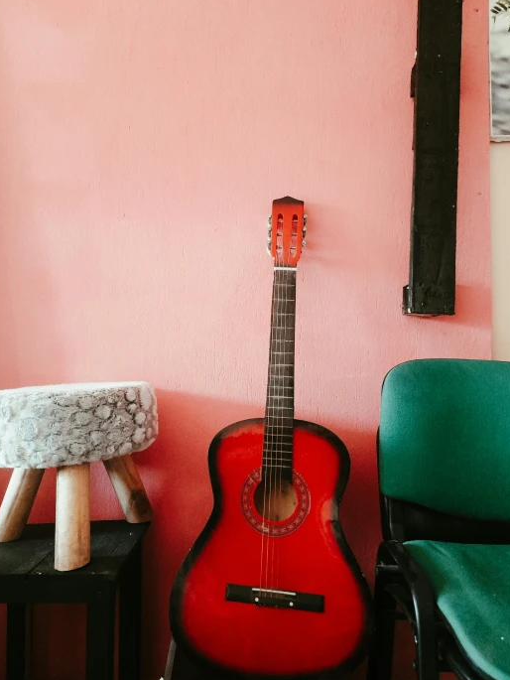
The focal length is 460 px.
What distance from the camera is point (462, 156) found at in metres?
1.41

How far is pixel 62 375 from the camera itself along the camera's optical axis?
1380 millimetres

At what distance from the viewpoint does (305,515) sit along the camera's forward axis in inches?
44.6

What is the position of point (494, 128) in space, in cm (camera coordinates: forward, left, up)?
(143, -75, 66)

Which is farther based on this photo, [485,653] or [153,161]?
[153,161]

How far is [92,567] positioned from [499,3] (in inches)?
77.8

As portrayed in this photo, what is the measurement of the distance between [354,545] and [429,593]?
1.89 ft

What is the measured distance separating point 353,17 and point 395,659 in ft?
6.38

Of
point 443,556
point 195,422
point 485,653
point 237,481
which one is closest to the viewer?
point 485,653

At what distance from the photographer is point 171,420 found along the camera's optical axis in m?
1.38

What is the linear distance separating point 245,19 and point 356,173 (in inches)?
23.1

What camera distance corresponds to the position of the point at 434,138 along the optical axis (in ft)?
4.34

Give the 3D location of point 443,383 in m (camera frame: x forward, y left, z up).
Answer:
(1.18, -0.49, -0.11)

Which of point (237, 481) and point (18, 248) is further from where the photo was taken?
point (18, 248)

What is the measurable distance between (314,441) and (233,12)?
1.32 meters

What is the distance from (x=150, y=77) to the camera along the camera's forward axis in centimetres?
141

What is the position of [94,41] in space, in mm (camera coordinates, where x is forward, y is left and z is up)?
(1408, 497, 926)

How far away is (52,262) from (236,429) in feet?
2.52

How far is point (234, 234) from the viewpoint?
140 centimetres

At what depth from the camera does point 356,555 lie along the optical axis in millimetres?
1360

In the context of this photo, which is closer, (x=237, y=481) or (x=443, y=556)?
(x=443, y=556)

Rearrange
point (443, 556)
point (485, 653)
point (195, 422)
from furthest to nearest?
point (195, 422) → point (443, 556) → point (485, 653)

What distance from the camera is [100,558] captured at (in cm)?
106
